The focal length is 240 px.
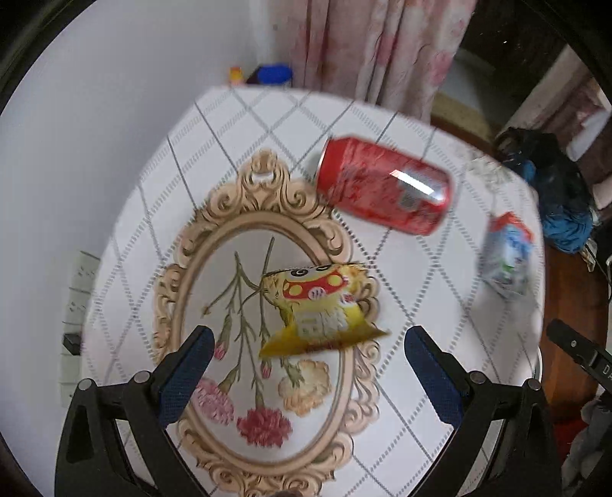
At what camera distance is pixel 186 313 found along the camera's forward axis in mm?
186

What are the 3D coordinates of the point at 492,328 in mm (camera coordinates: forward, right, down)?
(181, 192, 72)

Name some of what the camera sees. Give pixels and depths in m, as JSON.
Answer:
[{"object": "red soda can", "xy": [386, 183], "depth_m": 0.158}, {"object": "blue-and-white Pure Milk carton", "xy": [507, 256], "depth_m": 0.168}, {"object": "yellow snack wrapper", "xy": [321, 310], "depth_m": 0.137}]

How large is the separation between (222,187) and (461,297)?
0.854 feet

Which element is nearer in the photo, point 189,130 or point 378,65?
point 189,130

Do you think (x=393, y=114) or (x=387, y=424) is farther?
(x=393, y=114)

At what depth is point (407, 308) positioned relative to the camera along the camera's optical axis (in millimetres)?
189

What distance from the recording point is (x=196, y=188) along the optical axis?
21.9cm

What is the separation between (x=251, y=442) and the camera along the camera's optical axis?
0.156 meters

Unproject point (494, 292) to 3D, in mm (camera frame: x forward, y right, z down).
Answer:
(190, 199, 35)

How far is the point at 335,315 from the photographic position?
136 millimetres

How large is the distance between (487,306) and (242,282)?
0.243m

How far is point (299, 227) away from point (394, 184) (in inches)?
3.56

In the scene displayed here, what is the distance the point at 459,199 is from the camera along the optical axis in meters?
0.218

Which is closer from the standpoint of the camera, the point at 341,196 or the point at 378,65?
the point at 341,196

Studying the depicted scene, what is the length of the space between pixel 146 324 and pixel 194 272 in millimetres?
75

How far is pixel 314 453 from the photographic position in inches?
6.06

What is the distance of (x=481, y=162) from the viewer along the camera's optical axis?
0.235 metres
